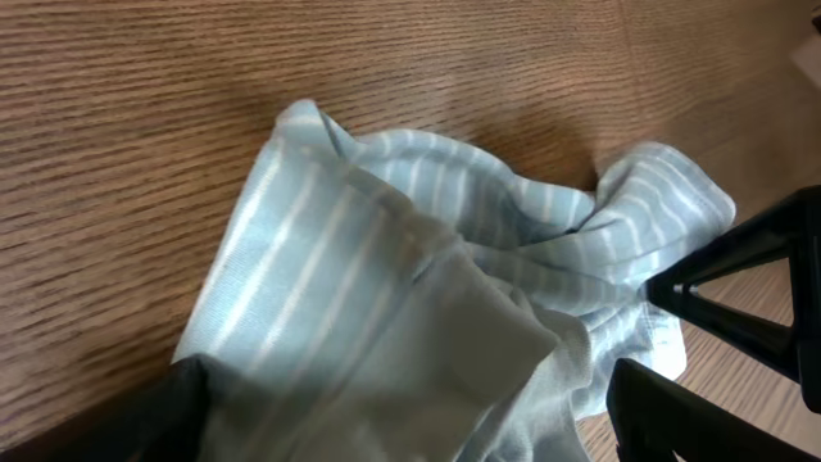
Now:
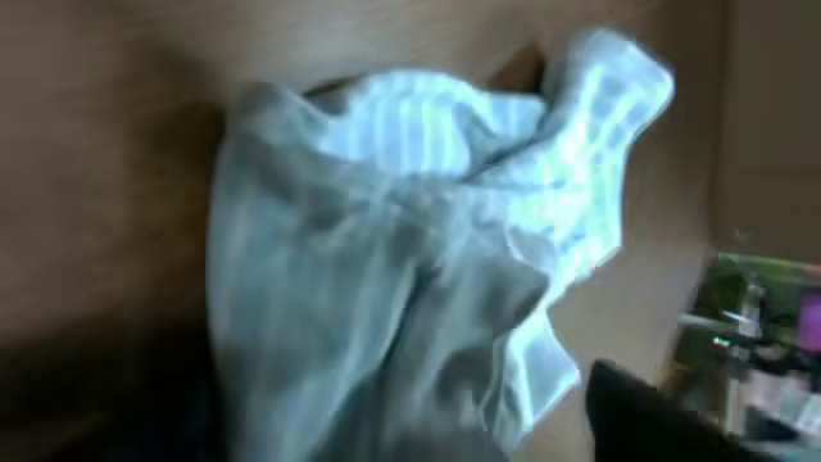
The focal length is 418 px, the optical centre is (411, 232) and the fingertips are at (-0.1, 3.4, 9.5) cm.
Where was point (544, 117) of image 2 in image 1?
[590, 215]
